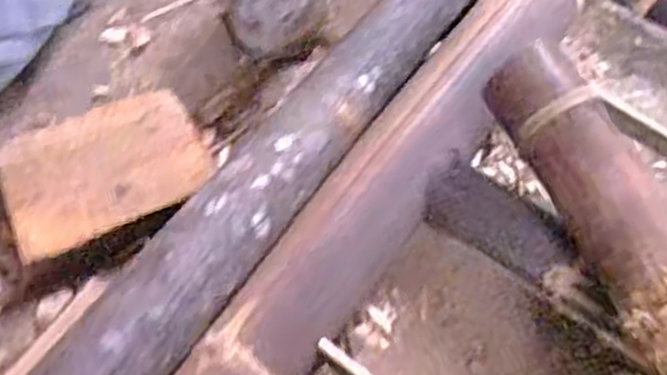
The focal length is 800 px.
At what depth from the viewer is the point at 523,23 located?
723mm

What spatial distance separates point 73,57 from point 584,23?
0.514 meters

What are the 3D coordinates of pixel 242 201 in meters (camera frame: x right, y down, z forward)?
(-0.063, 0.010, 0.548)

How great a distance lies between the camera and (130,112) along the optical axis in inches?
25.96

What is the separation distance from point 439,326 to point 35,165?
0.354m

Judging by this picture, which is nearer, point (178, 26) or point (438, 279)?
point (438, 279)

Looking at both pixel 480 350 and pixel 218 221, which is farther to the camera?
pixel 480 350

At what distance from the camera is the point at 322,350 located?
1.896ft

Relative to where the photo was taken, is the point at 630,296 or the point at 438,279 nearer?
the point at 630,296

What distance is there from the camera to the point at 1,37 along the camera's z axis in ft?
2.080

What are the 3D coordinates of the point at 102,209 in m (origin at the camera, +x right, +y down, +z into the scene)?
(-0.179, 0.017, 0.607)

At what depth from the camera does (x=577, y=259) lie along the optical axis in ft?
1.990

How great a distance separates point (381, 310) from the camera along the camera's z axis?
0.654 m

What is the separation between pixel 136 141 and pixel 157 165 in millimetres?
29

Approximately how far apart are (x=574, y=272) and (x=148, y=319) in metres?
0.315

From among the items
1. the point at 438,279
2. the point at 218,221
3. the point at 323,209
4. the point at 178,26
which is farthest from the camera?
the point at 178,26

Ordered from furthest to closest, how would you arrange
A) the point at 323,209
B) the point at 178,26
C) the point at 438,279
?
the point at 178,26 > the point at 438,279 > the point at 323,209

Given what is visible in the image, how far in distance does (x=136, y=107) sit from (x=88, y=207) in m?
0.104

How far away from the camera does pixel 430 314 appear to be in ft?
2.181

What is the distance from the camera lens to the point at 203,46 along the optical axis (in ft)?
2.535

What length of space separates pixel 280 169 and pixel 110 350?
180 mm

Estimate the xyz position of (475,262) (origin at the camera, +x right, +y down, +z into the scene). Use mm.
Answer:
(118, 62, 685)

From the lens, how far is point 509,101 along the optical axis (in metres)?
0.681
